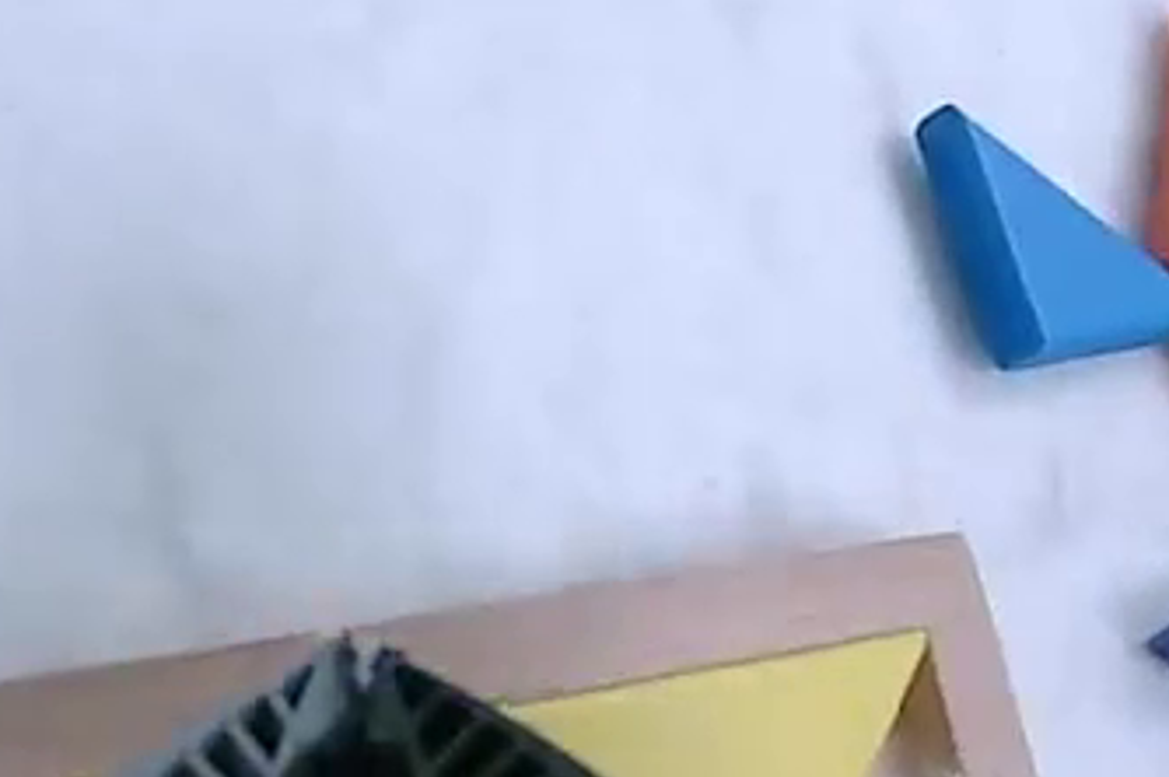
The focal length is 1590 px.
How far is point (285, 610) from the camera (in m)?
0.142
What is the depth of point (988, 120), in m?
0.187
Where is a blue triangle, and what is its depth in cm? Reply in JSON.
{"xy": [1044, 250], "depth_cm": 17.8}
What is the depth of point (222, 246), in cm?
14.8
